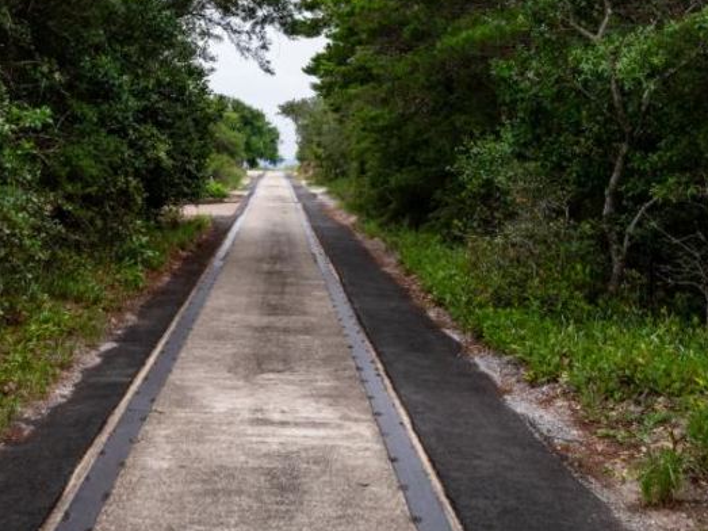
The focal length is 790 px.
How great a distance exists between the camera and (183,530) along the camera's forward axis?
4.59m

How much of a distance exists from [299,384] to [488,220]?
8445 millimetres

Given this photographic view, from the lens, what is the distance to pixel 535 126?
40.2 ft

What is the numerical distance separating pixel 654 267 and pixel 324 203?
25.5m

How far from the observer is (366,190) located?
84.5ft

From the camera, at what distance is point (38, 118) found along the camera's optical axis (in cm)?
936

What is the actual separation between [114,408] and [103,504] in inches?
81.7

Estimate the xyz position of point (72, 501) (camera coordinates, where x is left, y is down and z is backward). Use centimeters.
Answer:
(175, 145, -490)

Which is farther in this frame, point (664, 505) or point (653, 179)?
point (653, 179)

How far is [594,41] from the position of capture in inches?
393

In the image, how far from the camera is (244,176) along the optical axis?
64677mm

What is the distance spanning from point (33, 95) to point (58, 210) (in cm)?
200

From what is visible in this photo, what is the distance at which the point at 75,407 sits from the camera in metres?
6.89

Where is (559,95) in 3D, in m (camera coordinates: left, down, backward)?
(-2.90, -2.43, -11.36)

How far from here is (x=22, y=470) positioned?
536 centimetres

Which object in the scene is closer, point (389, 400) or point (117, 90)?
point (389, 400)

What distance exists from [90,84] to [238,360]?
681cm

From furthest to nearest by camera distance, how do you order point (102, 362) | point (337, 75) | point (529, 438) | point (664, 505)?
point (337, 75) > point (102, 362) > point (529, 438) > point (664, 505)

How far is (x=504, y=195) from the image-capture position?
1356cm

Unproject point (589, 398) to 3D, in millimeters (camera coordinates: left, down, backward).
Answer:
(-2078, 1166, -7406)

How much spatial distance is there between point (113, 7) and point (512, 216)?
294 inches

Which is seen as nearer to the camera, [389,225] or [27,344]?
[27,344]

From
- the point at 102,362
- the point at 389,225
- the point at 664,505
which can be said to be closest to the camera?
the point at 664,505
